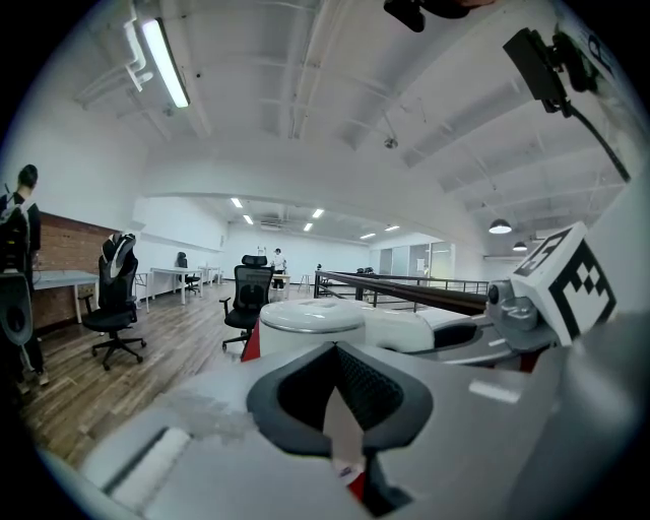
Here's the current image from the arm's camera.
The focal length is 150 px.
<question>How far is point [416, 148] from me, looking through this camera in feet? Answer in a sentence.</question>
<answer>It's 8 feet away.</answer>
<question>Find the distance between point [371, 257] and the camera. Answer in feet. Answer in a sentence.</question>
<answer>Its depth is about 19 feet.</answer>
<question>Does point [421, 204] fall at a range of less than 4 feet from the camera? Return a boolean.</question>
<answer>False</answer>
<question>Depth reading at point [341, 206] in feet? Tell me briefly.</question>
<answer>8 feet from the camera.</answer>
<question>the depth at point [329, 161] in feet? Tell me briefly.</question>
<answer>8 feet or so.</answer>
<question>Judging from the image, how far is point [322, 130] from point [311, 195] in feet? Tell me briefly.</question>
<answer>roughly 4 feet</answer>
